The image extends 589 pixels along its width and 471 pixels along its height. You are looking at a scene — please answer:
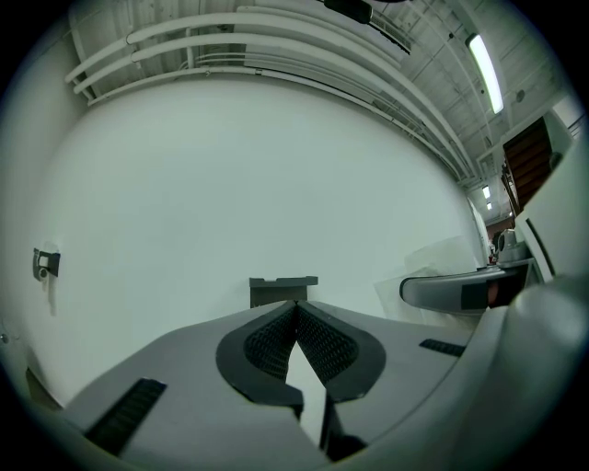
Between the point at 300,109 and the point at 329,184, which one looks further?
the point at 300,109

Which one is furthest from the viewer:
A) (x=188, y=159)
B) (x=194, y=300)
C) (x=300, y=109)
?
(x=300, y=109)

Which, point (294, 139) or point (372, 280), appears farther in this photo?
point (294, 139)

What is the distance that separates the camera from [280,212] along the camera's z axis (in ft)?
1.488

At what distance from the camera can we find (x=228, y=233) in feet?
1.301

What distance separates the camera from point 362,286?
470mm

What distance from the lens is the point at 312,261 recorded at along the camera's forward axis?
1.455 ft

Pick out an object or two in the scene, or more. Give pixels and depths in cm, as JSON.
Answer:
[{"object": "holder", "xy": [282, 290], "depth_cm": 38.8}]

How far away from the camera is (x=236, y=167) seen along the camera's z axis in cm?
47.4

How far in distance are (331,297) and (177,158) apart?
802mm

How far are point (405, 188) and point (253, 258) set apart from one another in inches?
42.77

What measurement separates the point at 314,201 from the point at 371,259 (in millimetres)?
324

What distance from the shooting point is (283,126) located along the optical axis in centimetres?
63.8

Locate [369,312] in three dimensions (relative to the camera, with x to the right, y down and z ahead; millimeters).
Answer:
(285, 299, 453)

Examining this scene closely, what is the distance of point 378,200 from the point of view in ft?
2.192

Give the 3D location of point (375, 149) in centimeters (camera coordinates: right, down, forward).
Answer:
(59.7, -62.6, 84.6)

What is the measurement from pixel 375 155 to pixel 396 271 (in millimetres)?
767

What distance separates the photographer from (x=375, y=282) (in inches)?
19.46
